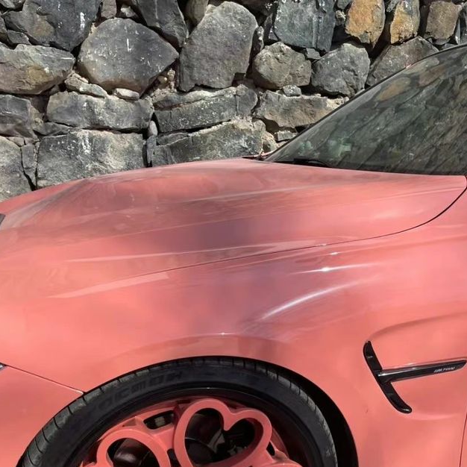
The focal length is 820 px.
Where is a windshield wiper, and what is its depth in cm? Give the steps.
Pixel: (306, 162)
Endpoints: (280, 160), (330, 165)
Size in the image = sqrt((330 - 280)^2 + (165 - 160)^2) = 50 px
True size: about 14.0 cm
Depth = focal length * true size / size in the image = 820 * 14.0 / 50 = 229.6 cm
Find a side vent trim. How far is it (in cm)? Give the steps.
Pixel: (403, 374)
Endpoints: (374, 376), (461, 368)
Size in the image = sqrt((461 - 374)^2 + (376 - 368)^2) = 87 px
True size: about 18.1 cm
Depth = focal length * true size / size in the image = 820 * 18.1 / 87 = 170.6 cm
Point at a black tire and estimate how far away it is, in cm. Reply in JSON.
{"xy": [127, 400], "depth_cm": 156.5}
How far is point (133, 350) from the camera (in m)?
1.524
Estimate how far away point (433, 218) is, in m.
1.713
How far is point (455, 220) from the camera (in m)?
1.715
